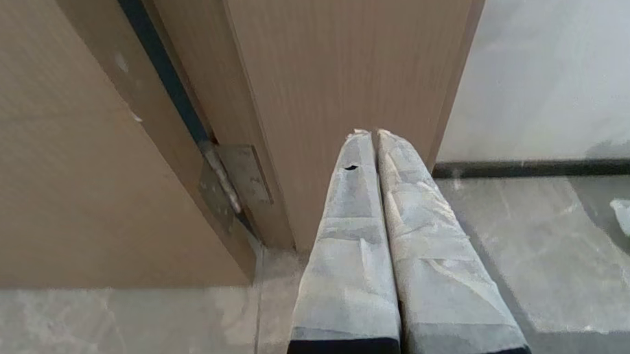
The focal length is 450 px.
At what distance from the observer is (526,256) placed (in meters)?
0.77

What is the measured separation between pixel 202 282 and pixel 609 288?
0.68 meters

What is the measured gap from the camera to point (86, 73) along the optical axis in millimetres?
312

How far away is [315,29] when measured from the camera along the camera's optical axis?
344 mm

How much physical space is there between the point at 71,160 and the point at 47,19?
0.17m

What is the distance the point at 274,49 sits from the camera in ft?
1.19

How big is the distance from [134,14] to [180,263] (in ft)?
1.34

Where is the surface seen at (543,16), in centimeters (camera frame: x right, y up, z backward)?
(27.9, 19.5, -52.5)

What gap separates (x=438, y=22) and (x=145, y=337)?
665 mm

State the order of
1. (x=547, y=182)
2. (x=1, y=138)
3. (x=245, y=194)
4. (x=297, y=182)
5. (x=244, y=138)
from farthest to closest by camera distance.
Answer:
(x=547, y=182)
(x=245, y=194)
(x=297, y=182)
(x=244, y=138)
(x=1, y=138)

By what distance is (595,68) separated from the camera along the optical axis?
23.69 inches

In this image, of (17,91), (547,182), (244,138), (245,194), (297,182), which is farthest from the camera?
(547,182)

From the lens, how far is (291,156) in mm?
509

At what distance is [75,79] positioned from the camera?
12.50 inches

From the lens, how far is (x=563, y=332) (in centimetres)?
70.8

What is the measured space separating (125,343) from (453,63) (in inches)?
26.28

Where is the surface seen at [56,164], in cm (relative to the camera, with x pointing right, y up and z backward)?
(-23.7, 1.2, -42.0)

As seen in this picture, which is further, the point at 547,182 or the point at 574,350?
the point at 547,182

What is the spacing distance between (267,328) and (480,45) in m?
0.54

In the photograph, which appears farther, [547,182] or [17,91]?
[547,182]

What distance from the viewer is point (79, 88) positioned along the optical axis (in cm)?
32.5

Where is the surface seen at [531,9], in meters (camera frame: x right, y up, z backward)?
(0.259, 0.200, -0.515)
